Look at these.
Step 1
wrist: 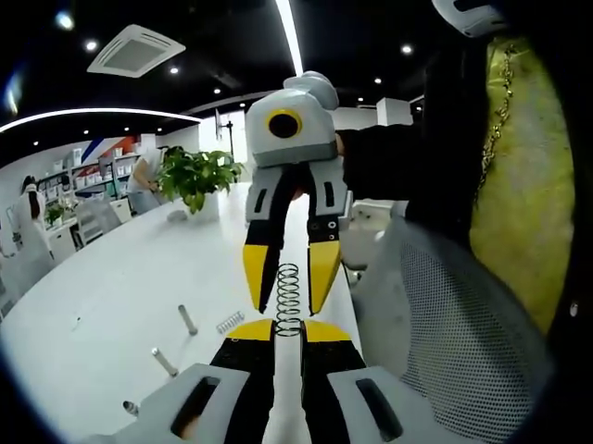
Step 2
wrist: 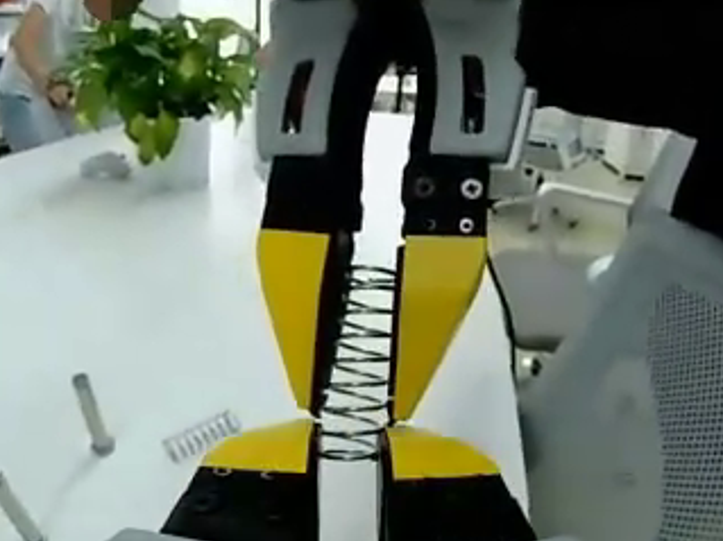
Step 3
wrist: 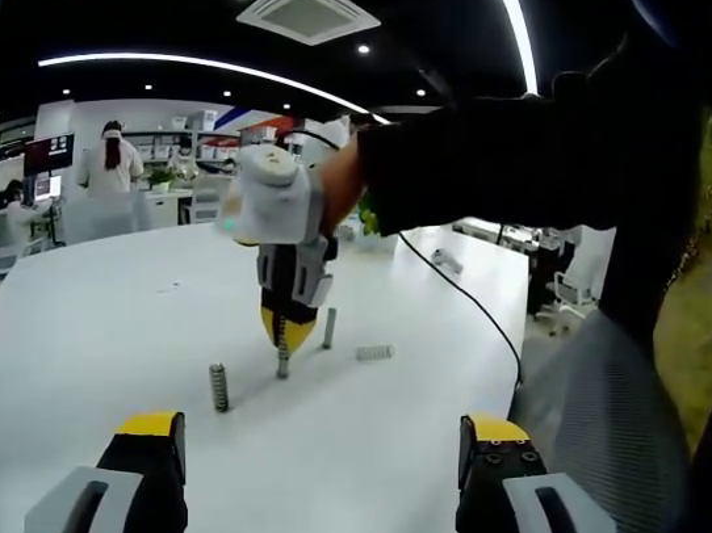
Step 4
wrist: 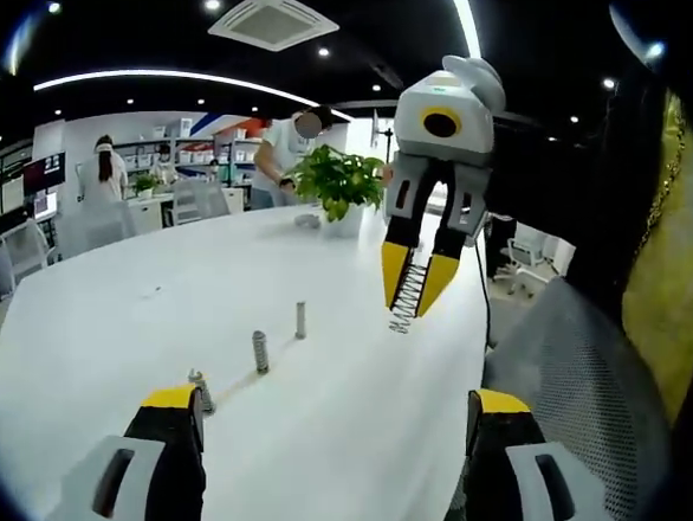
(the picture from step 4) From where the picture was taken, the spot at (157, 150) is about 369.7 cm away.
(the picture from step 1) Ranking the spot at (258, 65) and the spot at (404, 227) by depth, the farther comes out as the spot at (258, 65).
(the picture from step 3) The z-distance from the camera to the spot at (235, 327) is 37.7 cm.
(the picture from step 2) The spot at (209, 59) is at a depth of 67.4 cm.
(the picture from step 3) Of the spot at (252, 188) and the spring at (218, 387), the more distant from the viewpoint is the spring at (218, 387).
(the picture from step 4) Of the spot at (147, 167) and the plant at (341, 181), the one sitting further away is the spot at (147, 167).
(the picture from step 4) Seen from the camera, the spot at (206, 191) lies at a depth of 230.6 cm.
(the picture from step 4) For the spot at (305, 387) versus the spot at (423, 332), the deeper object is the spot at (423, 332).
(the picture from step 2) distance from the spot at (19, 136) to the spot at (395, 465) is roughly 167.9 cm
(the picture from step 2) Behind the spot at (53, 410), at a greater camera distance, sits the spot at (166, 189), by 49.2 cm.
